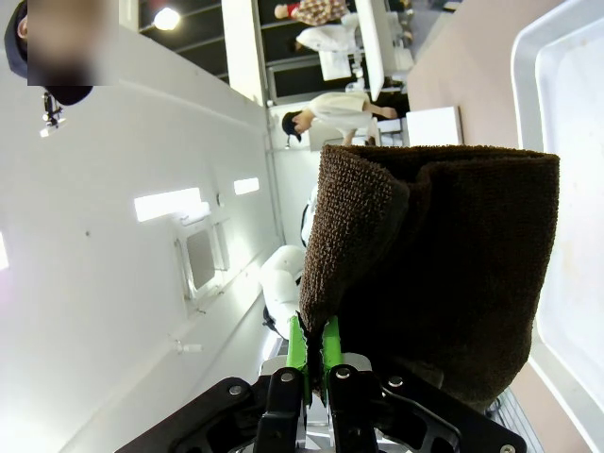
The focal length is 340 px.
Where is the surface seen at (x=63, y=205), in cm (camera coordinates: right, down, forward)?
(-141.1, -17.2, 170.4)

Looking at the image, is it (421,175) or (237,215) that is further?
(237,215)

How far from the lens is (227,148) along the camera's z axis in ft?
13.653

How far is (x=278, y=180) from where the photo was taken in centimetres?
538.5

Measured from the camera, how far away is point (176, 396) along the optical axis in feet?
8.039

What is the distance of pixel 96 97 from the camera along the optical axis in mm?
1995

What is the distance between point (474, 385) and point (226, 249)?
12.389 feet

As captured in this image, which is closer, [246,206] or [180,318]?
[180,318]

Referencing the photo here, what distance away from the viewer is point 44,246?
5.035 ft

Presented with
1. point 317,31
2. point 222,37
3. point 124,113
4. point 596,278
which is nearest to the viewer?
point 596,278

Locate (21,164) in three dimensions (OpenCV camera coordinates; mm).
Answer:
(-1517, -377, 1396)

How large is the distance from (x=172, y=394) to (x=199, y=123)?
2716 millimetres

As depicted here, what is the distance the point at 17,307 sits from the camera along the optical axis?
1.295 meters

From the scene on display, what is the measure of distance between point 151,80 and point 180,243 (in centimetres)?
150.0

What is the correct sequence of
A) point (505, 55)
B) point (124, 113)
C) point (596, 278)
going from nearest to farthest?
point (596, 278) < point (505, 55) < point (124, 113)

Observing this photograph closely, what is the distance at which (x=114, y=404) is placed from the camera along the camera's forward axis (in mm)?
1814

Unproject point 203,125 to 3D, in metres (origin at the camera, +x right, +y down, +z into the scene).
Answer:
(-1.087, -1.213, 3.597)

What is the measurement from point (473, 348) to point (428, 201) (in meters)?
0.072

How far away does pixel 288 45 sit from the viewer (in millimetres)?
5101

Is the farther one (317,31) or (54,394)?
(317,31)

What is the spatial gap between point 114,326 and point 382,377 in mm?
2337

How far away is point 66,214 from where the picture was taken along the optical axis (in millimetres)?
1724

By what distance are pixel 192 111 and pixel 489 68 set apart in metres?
3.467
